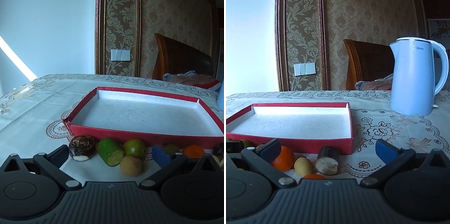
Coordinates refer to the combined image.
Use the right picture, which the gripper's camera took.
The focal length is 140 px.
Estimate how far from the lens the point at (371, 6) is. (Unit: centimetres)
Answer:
133.9 centimetres
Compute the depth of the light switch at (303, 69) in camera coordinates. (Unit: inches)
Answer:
40.8 inches
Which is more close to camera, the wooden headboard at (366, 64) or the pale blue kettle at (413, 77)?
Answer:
the pale blue kettle
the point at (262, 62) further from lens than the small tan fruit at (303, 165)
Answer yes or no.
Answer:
yes
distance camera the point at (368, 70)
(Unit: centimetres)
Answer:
133.6 centimetres
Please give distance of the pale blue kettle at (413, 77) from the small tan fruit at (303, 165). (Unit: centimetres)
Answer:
36.7 centimetres
